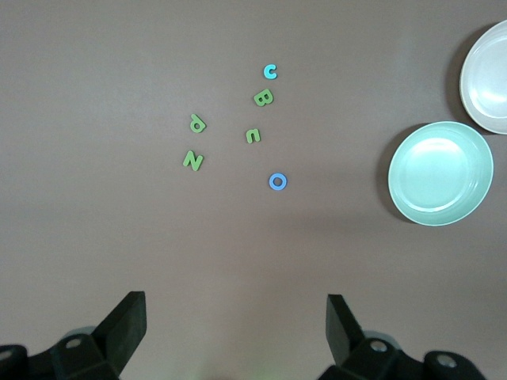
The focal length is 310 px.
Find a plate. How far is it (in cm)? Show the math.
Pixel: (440, 169)
Opposite edges: (401, 212), (479, 135)
Size in pixels = √((479 - 401)² + (212 - 135)²) = 110 px
Real size ≈ 19.7 cm
Depth = focal length × real size / size in pixels = 310 × 19.7 / 110 = 55.5 cm
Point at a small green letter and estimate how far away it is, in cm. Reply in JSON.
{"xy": [191, 158], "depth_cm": 58.5}
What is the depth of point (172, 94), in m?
0.56
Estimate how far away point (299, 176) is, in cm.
59.5
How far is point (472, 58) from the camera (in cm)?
54.4
